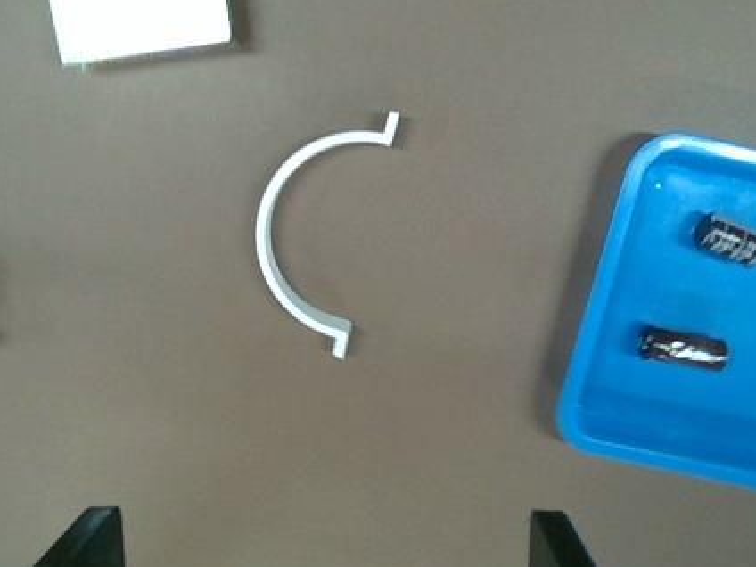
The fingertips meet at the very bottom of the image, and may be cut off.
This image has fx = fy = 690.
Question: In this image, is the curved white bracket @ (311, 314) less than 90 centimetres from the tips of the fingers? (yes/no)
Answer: Yes.

